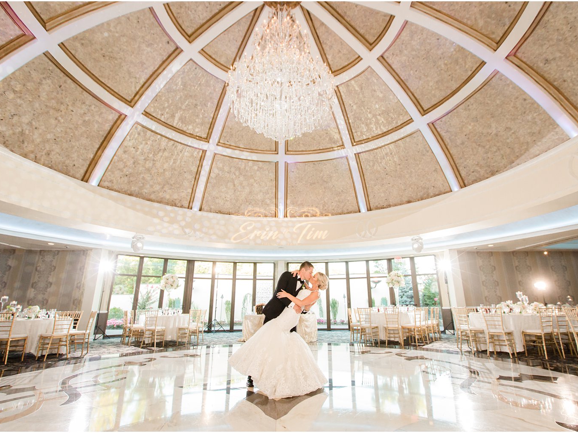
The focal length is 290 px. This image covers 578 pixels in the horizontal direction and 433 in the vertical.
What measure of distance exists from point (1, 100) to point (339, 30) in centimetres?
600

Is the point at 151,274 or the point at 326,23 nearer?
the point at 326,23

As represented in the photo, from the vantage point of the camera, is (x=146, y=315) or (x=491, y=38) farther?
(x=146, y=315)

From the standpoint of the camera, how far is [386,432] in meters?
2.37

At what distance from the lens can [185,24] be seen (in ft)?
17.4

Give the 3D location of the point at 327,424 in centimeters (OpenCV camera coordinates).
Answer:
(33, 177, 251)

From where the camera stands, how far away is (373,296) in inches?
475

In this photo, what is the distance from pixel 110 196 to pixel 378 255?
9423mm

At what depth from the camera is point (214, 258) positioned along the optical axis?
12.1 m

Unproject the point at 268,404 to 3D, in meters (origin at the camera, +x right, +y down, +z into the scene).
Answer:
(-0.21, 1.91, 2.98)

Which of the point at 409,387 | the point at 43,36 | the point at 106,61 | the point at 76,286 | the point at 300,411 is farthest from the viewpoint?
the point at 76,286

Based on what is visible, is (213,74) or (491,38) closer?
(491,38)

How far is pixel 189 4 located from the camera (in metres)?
5.04

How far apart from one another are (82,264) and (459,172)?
11.5m

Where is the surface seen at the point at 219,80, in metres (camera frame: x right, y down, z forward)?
(-1.54, -3.04, 6.54)

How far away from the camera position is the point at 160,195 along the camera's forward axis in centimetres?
758

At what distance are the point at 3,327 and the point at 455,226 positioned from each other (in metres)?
9.81

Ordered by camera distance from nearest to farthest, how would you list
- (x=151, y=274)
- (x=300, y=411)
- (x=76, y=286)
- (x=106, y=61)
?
(x=300, y=411), (x=106, y=61), (x=76, y=286), (x=151, y=274)

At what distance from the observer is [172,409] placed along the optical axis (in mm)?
2860

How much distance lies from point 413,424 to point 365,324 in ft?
20.5

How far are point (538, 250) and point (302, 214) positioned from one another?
28.7 feet

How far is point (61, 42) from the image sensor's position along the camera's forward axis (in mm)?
4846

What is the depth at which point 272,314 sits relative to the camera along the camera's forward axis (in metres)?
3.60
